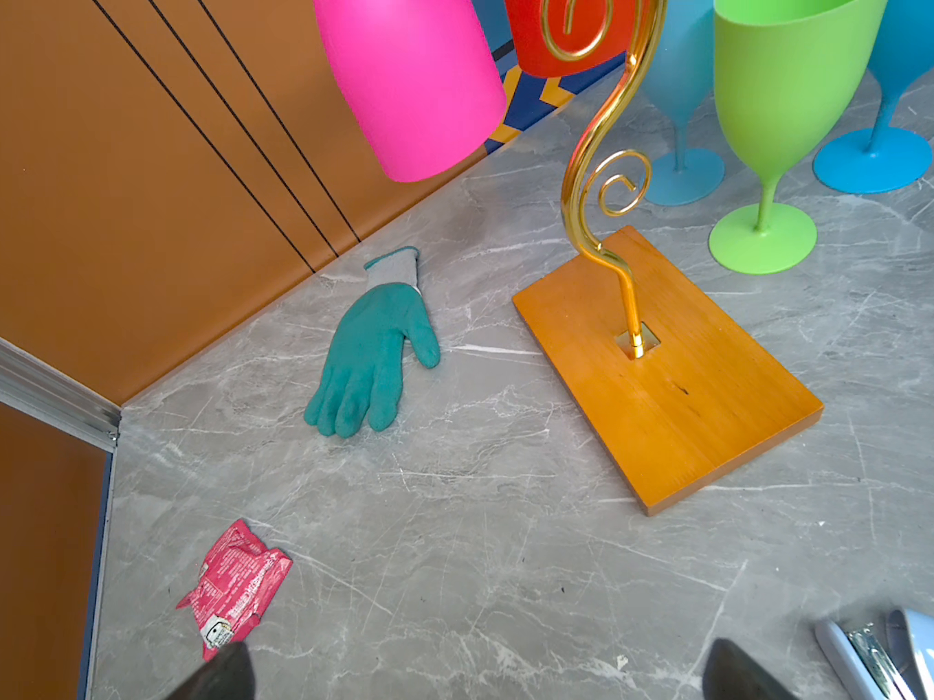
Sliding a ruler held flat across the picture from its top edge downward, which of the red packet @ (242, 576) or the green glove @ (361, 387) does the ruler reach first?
the green glove
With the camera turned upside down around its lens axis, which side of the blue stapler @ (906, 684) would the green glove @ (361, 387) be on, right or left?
right
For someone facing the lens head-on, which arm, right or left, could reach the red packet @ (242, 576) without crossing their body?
right
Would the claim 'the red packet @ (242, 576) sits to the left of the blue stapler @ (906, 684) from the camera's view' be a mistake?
no
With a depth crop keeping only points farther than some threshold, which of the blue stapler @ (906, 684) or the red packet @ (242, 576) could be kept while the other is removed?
the red packet
